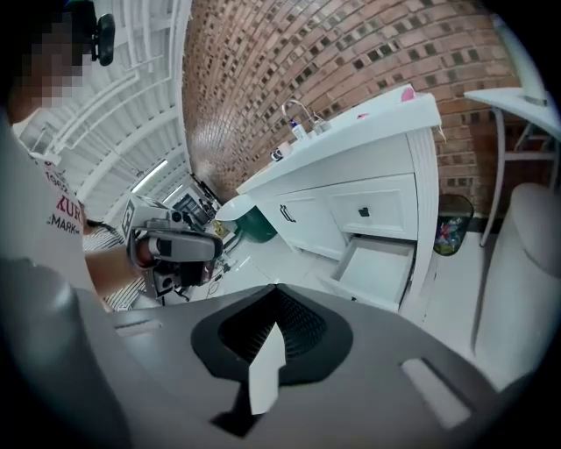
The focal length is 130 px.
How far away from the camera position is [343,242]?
63.8 cm

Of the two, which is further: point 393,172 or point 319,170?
point 319,170

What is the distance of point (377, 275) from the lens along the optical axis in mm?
468

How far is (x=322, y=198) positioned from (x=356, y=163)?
8.41 inches

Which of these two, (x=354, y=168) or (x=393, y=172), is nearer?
(x=393, y=172)

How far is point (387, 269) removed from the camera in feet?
1.49

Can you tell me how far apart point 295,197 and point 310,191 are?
11.5 centimetres

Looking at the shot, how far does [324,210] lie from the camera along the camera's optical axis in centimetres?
56.3

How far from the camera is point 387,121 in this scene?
173 mm

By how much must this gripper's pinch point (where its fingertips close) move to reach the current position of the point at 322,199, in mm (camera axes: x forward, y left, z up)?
(416, -180, 145)

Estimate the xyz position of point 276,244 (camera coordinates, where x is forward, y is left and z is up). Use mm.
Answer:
(1782, 44, -304)

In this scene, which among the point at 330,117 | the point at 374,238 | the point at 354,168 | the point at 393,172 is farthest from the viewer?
the point at 330,117

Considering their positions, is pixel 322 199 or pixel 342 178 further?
pixel 322 199

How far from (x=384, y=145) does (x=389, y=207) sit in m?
0.19

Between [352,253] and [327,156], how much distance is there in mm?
495

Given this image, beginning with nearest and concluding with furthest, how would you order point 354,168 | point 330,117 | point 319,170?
point 354,168, point 319,170, point 330,117

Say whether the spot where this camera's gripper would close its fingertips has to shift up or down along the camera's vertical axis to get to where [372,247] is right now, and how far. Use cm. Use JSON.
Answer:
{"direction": "down", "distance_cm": 6.8}

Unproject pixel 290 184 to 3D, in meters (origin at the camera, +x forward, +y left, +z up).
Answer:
(0.589, -0.049, 0.170)

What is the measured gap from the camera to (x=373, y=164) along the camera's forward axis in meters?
0.29

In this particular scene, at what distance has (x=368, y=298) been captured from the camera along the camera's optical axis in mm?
331

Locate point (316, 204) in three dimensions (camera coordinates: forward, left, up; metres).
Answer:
(0.569, -0.164, 0.076)

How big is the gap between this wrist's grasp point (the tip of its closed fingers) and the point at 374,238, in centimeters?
61.8

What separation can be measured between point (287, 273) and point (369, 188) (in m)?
1.13

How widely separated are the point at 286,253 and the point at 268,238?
20.94 inches

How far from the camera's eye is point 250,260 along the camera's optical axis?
6.121ft

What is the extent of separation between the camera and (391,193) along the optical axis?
1.002 feet
